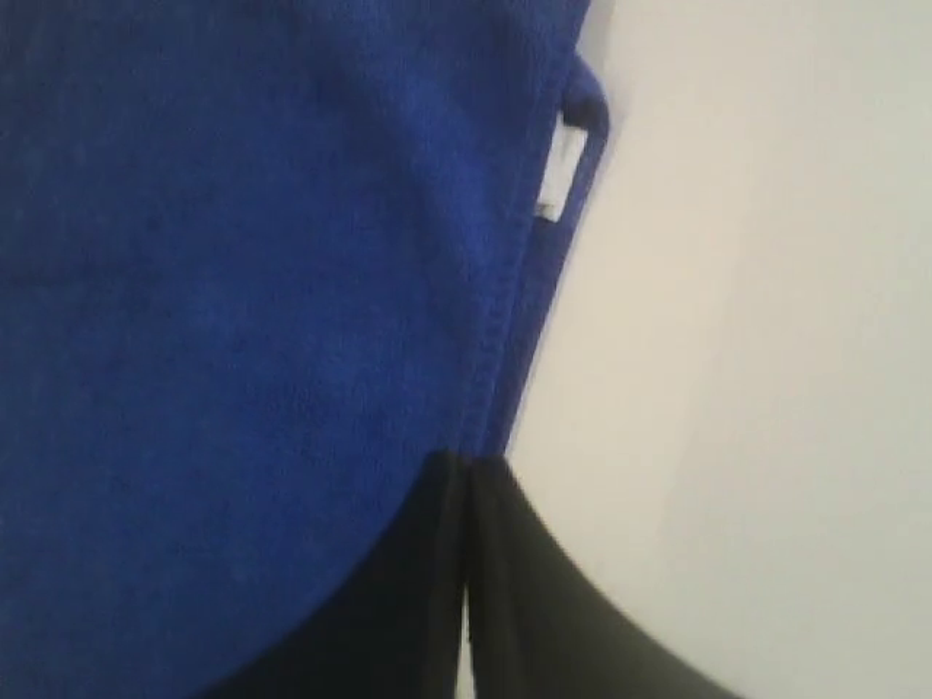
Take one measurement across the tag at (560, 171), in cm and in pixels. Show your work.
Actual size: about 2.5 cm
Opposite edges: (549, 219), (572, 127)
Apparent size = sqrt((572 - 549)^2 + (219 - 127)^2) = 95 px
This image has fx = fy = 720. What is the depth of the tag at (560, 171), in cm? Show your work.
Depth = focal length * actual size / apparent size = 720 * 2.5 / 95 = 18.9 cm
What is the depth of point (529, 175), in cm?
18.8
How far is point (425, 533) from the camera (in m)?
0.089
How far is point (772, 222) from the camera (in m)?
0.186
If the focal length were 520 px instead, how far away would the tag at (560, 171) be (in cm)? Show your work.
Depth = focal length * actual size / apparent size = 520 * 2.5 / 95 = 13.7 cm
